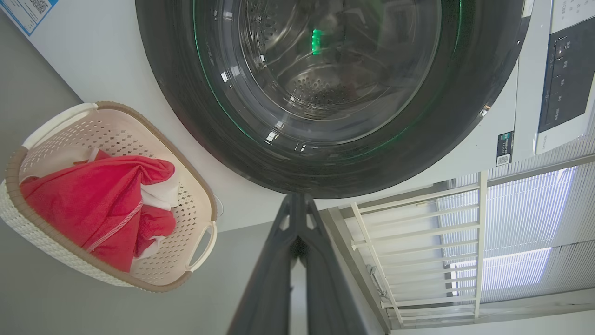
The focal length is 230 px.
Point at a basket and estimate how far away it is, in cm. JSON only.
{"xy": [104, 126], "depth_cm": 37.8}
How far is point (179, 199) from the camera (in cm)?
51.5
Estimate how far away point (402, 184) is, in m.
0.444
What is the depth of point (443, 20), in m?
0.276
